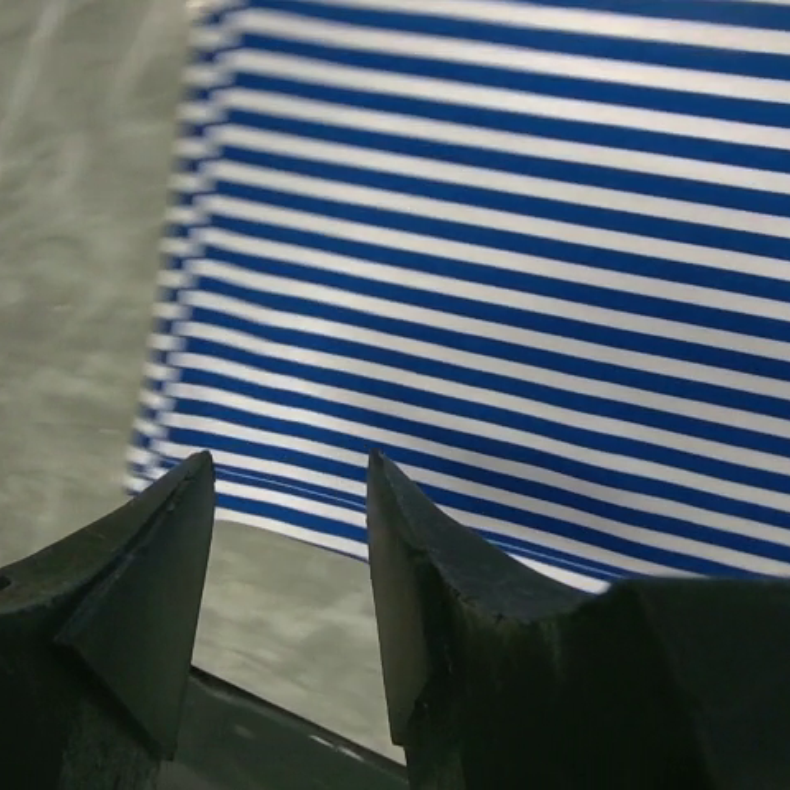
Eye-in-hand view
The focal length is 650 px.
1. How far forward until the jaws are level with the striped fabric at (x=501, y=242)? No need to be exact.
0.06 m ahead.
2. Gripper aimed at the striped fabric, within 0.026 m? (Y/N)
N.
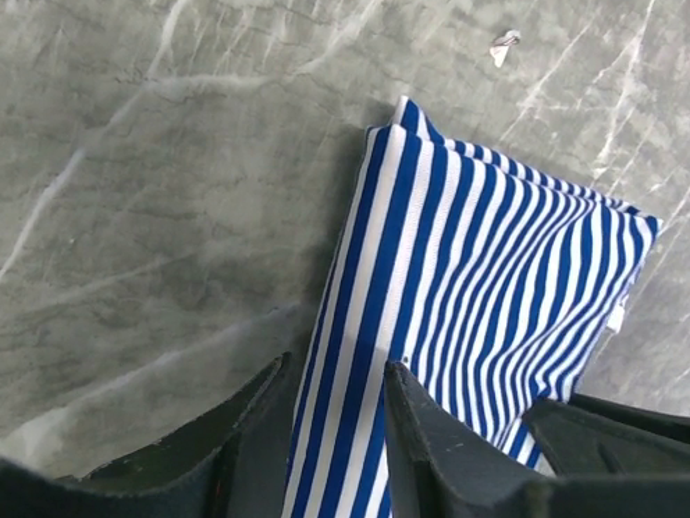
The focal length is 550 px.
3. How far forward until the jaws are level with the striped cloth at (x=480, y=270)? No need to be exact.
0.05 m ahead.
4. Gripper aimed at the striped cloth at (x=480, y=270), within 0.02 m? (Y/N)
N.
